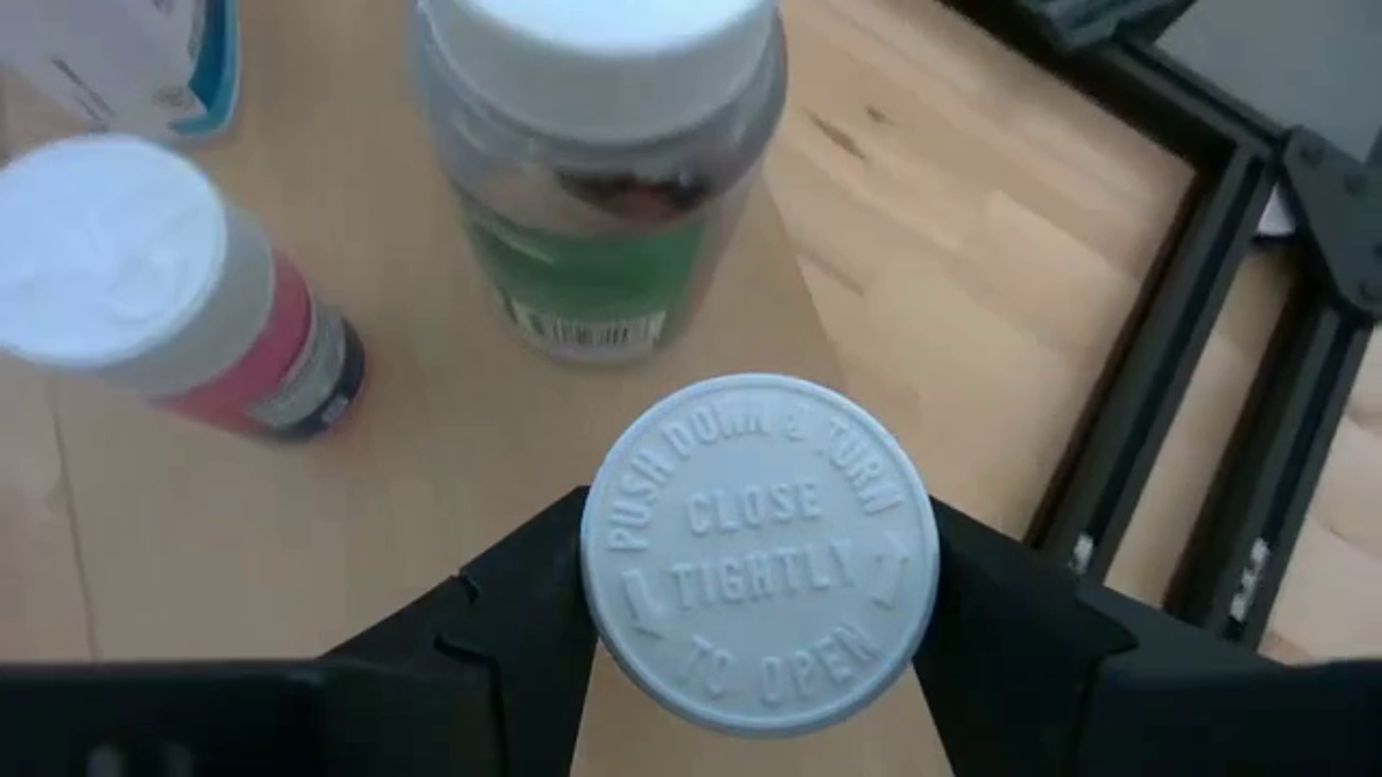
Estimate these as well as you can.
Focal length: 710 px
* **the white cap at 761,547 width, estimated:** 4.3 cm
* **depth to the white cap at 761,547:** 8.6 cm
